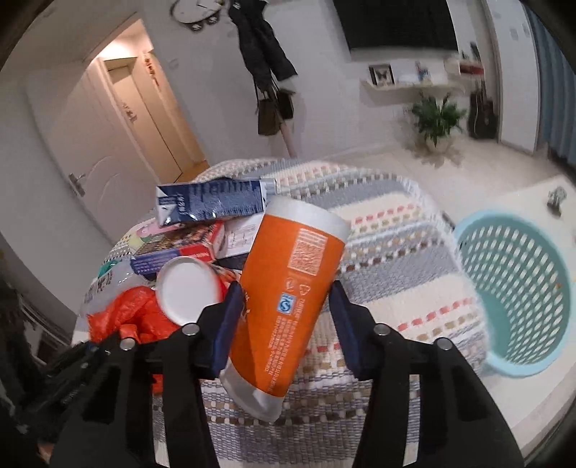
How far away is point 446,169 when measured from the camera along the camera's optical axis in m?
1.31

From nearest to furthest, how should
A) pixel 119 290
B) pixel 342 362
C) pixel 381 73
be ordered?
pixel 342 362, pixel 119 290, pixel 381 73

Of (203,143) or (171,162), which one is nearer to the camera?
(203,143)

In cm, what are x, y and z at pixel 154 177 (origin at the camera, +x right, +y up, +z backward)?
(-148.5, 63.7, -210.3)

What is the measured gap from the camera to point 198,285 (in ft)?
0.46

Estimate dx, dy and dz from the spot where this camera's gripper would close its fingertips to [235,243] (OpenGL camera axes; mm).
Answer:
(-49, 28, -75)

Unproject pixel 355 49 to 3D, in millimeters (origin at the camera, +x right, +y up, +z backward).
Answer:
(487, 1317, -1112)

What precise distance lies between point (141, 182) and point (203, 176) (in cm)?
193.3

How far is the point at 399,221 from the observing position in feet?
0.70

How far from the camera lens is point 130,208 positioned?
5.295 feet

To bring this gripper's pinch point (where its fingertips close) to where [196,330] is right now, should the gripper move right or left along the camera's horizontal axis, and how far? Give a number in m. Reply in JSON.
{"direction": "left", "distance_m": 0.036}

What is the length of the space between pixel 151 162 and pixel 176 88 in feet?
3.62

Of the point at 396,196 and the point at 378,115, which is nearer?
the point at 396,196

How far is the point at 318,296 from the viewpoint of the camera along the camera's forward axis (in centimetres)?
10.8

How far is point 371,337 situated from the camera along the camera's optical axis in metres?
0.07

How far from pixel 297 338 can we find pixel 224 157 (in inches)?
73.12

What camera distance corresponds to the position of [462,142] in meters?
1.50

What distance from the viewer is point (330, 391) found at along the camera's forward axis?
12.7 centimetres

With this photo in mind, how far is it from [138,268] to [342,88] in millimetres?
1748

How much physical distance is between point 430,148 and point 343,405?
1.94 meters

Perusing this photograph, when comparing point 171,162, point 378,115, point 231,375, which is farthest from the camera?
point 171,162

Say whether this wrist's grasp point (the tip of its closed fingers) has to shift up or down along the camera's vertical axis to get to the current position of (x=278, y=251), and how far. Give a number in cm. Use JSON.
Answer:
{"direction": "up", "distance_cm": 2.8}

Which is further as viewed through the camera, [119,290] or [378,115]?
[378,115]

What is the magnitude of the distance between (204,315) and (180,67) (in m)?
1.86

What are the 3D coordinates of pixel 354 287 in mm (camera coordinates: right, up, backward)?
(58, -46, -182)

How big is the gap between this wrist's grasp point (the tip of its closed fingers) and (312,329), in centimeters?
2.7

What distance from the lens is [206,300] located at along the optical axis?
0.14m
